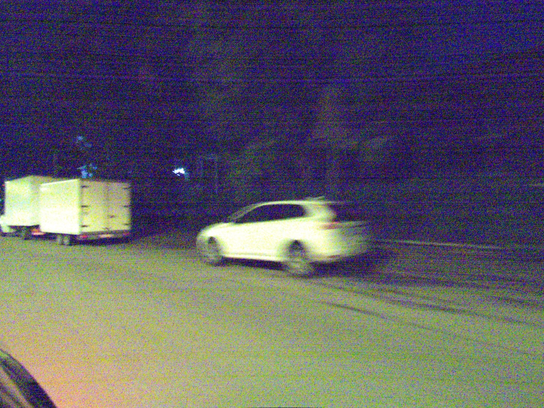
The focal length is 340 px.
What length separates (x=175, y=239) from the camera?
15.6 m

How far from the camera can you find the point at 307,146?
12087 mm

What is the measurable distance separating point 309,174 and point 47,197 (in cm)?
1214

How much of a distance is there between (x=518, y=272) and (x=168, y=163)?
17.2 metres

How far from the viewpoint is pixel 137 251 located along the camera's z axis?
12.8 m

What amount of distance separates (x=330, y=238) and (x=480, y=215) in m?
4.67

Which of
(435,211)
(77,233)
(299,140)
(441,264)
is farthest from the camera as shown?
(77,233)

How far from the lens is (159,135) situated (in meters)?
20.9

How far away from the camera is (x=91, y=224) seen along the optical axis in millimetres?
14301

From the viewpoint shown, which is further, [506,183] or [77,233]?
[77,233]

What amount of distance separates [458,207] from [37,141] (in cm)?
2710

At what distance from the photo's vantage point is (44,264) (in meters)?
9.93

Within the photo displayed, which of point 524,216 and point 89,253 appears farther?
point 89,253

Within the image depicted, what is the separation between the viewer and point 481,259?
7.97m

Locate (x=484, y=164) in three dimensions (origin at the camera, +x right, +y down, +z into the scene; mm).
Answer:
(9571, -1736, 14880)

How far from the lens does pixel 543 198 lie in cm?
764

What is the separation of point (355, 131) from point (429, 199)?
3.17m

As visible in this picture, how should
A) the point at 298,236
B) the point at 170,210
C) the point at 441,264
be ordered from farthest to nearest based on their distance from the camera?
the point at 170,210 > the point at 441,264 > the point at 298,236

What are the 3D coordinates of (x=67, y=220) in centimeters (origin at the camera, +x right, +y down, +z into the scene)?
(-858, 65, 1464)

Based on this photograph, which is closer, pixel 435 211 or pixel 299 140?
pixel 435 211

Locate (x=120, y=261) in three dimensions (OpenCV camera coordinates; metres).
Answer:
(-4.53, 1.66, 10.35)

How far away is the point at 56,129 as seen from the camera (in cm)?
2591

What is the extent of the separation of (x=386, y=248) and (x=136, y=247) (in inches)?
395
